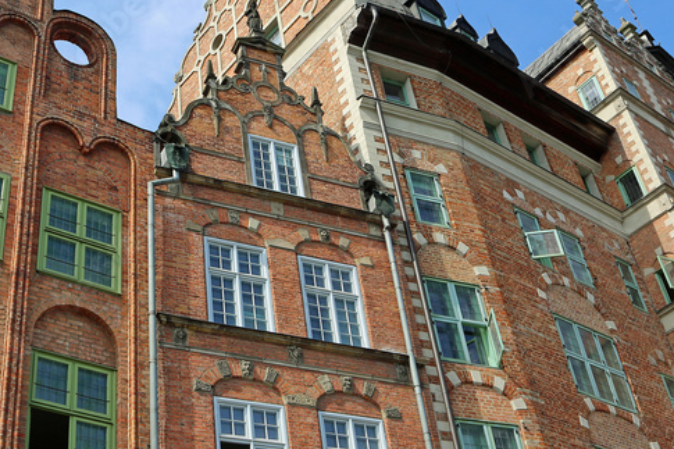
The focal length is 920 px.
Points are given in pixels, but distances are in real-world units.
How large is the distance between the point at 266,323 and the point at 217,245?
2.06m

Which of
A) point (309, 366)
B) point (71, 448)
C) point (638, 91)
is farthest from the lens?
point (638, 91)

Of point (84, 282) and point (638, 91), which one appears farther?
point (638, 91)

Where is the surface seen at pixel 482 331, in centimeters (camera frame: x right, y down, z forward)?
(346, 260, 2277)

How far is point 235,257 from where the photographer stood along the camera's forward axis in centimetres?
1998

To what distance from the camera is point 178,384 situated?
17.2 metres

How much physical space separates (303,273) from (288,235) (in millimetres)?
969

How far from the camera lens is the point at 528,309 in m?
24.1

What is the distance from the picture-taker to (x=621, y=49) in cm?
3917

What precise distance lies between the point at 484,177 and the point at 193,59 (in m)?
14.2

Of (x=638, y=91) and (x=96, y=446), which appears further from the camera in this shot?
(x=638, y=91)

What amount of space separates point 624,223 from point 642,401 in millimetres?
8175

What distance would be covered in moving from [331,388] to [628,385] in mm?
10388

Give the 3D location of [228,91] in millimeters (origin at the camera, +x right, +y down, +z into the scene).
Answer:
(-2759, -3359, 23419)

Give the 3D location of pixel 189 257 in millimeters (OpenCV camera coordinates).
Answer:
(-3106, 700, 19254)

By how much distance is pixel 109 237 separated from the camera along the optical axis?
61.1ft

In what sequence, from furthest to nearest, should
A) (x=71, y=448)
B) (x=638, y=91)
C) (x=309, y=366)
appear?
(x=638, y=91)
(x=309, y=366)
(x=71, y=448)

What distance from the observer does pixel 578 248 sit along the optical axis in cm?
2861

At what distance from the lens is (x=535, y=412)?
21.4m

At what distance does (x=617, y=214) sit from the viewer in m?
32.0

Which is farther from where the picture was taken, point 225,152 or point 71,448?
point 225,152

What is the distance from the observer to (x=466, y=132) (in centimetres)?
2697

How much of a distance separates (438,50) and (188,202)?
11179mm
